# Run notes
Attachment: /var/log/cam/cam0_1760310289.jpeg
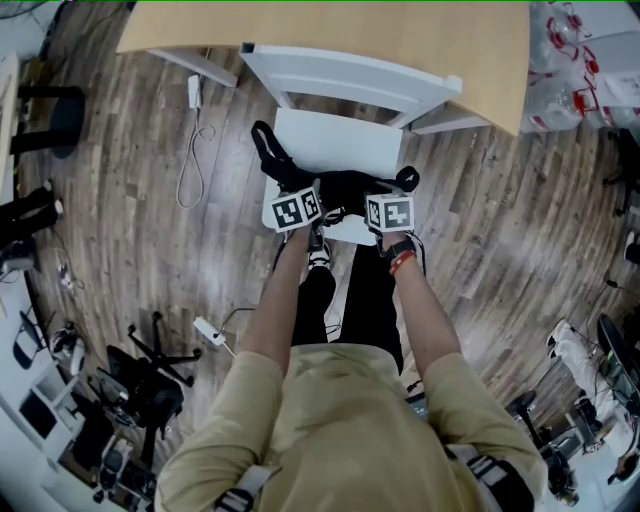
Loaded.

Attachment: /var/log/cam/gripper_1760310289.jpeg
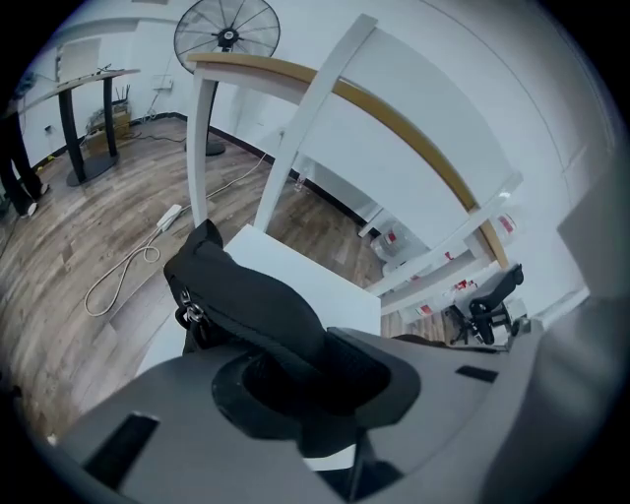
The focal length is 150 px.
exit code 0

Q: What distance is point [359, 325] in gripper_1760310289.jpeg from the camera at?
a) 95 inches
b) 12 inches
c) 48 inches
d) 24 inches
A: b
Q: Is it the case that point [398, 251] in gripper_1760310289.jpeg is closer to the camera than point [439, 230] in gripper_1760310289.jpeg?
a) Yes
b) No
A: b
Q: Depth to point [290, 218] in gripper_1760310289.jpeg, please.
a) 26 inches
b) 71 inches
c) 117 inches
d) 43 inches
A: d
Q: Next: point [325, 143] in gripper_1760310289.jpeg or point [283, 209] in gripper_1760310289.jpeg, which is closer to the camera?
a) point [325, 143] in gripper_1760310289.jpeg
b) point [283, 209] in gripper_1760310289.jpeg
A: a
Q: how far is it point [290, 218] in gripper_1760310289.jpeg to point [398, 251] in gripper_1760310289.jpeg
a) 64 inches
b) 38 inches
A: b
